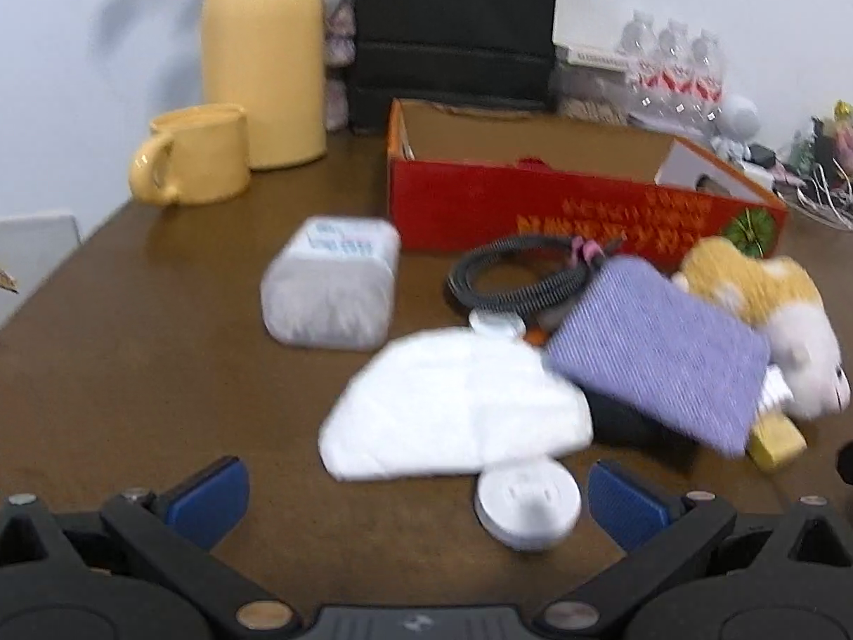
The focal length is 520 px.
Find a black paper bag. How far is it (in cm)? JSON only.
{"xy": [458, 15], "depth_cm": 57.2}
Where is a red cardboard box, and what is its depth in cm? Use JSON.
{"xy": [567, 209], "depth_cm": 34.2}
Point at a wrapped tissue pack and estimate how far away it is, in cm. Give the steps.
Pixel: (335, 282)
Edge pixels: (262, 277), (395, 287)
Size in the image = √((395 - 262)² + (287 - 277)²) = 133 px
Actual size ≈ 6.8 cm
Distance = focal length · actual size / size in the image = 520 · 6.8 / 133 = 26.6 cm
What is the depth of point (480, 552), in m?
0.18
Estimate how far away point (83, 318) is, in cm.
28.4
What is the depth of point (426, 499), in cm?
19.7
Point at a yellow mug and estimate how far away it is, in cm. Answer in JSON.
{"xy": [194, 156], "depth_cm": 41.1}
